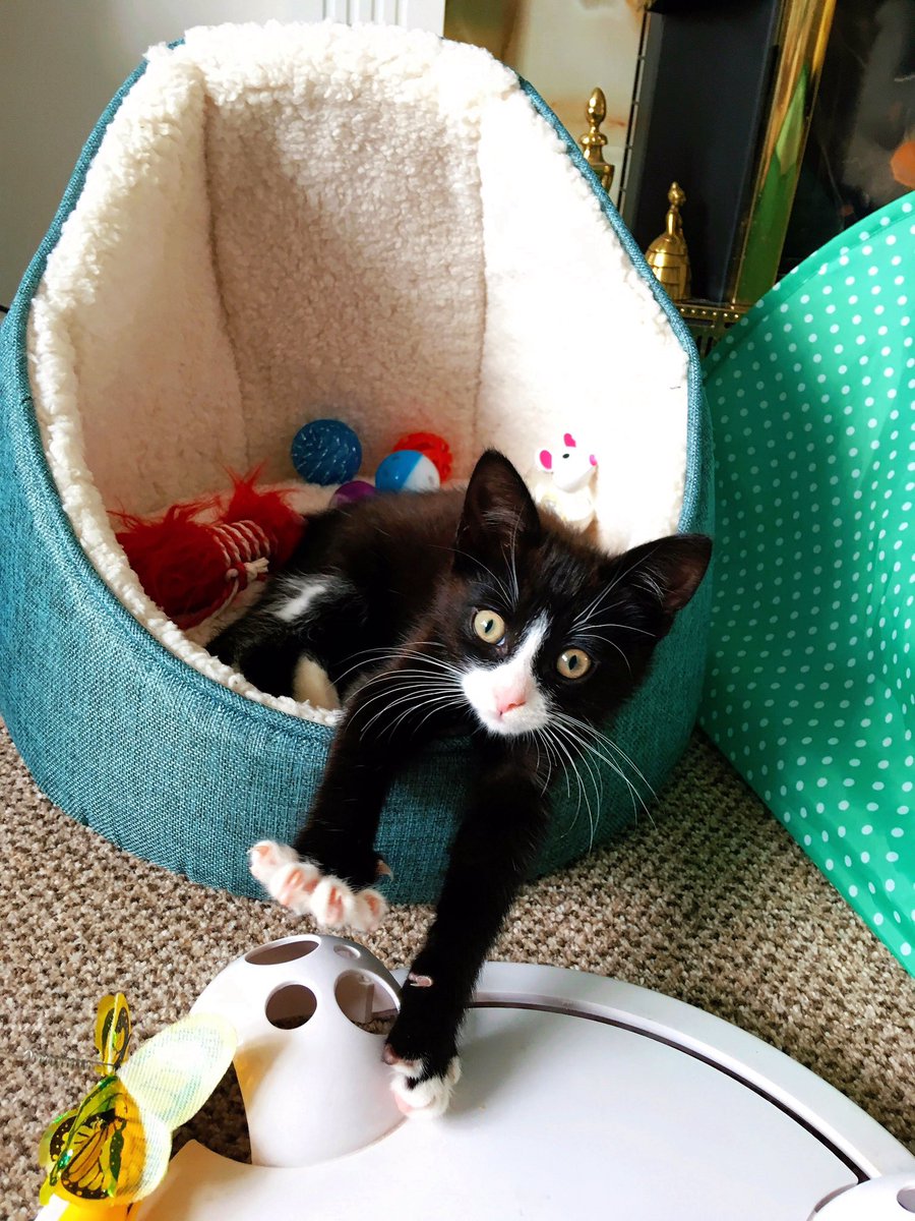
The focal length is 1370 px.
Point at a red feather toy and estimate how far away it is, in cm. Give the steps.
Position in the image: (209, 548)
Endpoints: (136, 575), (300, 514)
Size in pixels = sqrt((300 - 136)^2 + (575 - 514)^2) = 175 px
Real size ≈ 8.3 cm
Distance from the camera = focal length * real size / size in pixels = 1370 * 8.3 / 175 = 65.0 cm
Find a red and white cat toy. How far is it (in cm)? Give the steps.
Position in the image: (567, 482)
Endpoints: (563, 434), (575, 527)
Size in pixels = sqrt((575 - 563)^2 + (527 - 434)^2) = 94 px
Real size ≈ 4.8 cm
Distance from the camera = focal length * real size / size in pixels = 1370 * 4.8 / 94 = 70.0 cm
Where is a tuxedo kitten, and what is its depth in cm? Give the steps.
Position in the image: (439, 671)
Endpoints: (401, 1105), (507, 460)
Size in pixels = sqrt((507 - 401)^2 + (1105 - 460)^2) = 654 px
Real size ≈ 24.1 cm
Distance from the camera = focal length * real size / size in pixels = 1370 * 24.1 / 654 = 50.5 cm
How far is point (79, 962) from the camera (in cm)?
52.2
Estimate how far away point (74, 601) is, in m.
0.521
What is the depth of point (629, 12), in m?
0.945
